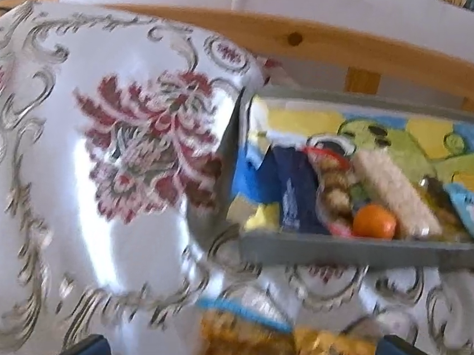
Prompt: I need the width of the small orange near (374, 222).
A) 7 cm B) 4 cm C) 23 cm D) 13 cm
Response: B)

